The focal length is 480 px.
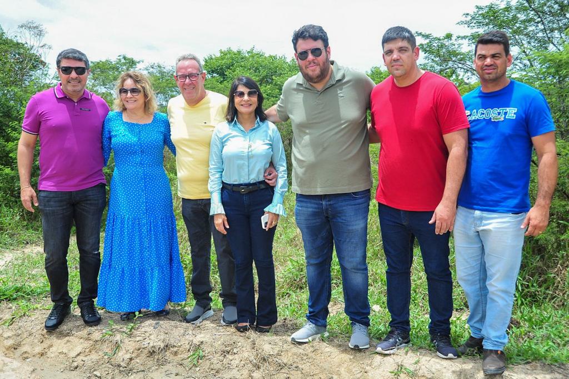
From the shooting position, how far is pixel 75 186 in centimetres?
385

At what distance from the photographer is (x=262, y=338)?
12.2 feet

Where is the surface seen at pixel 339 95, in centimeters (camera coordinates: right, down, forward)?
(38, -65, 335)

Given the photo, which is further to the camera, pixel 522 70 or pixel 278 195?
pixel 522 70

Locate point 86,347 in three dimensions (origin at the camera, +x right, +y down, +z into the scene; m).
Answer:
(-1.59, 1.26, 3.84)

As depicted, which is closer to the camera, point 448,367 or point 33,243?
point 448,367

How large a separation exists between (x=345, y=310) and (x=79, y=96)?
2730 mm

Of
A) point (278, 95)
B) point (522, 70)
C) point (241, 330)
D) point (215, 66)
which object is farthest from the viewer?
point (215, 66)

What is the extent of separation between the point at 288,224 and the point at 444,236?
4535 millimetres

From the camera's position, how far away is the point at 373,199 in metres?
8.11

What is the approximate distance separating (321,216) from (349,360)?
104cm

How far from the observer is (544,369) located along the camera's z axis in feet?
10.5

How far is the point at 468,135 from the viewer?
3076 millimetres

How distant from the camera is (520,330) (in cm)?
388

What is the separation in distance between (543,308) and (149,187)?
11.9 feet

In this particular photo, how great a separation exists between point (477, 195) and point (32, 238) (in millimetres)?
7062

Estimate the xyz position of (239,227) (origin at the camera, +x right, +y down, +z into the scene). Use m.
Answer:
(-0.34, 0.29, 3.60)

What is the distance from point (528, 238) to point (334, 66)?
9.55 ft

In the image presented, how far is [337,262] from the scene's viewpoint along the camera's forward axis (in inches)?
232

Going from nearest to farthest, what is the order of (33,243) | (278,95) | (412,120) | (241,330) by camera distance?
(412,120) < (241,330) < (33,243) < (278,95)

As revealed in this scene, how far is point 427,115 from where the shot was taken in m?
3.02

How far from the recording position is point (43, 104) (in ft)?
12.6

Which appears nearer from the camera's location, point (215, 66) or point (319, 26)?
point (319, 26)
